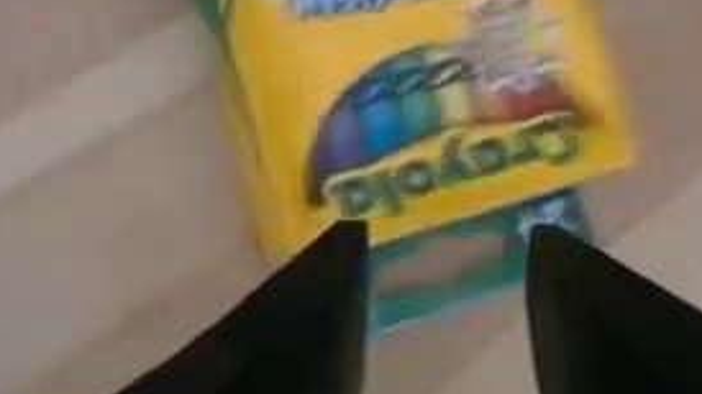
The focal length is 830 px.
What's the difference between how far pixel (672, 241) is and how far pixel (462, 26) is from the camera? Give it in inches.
1.4 inches
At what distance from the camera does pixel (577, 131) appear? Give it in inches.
6.5 inches
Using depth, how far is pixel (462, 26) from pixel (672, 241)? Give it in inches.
3.1 inches
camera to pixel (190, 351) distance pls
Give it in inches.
2.8 inches
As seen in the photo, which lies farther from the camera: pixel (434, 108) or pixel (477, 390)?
pixel (477, 390)
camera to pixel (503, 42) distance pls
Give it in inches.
6.4 inches
